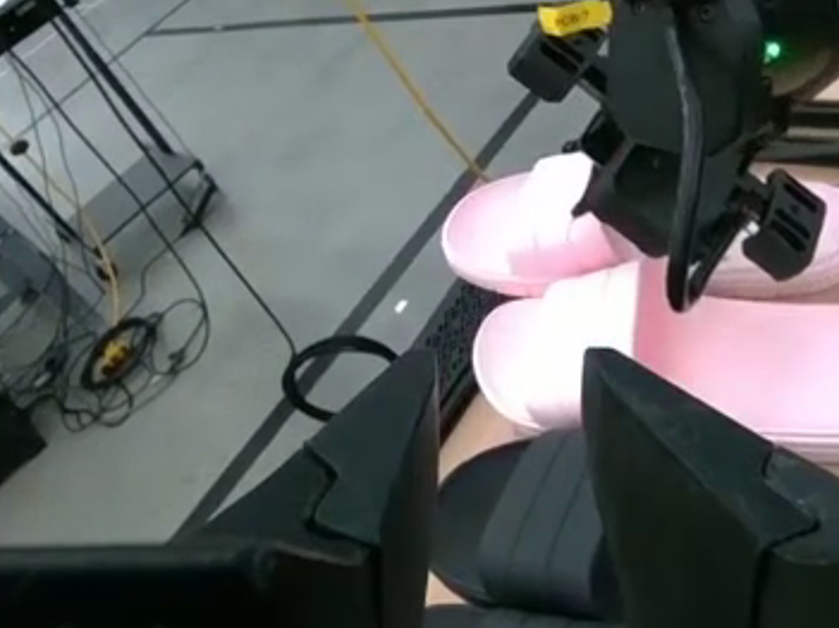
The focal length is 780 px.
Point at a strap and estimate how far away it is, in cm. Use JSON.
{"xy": [541, 557], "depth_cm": 33.2}
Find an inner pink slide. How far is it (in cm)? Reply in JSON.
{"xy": [823, 373], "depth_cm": 37.5}
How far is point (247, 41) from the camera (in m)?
4.039
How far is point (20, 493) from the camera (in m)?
2.217
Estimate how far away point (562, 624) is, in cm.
32.7
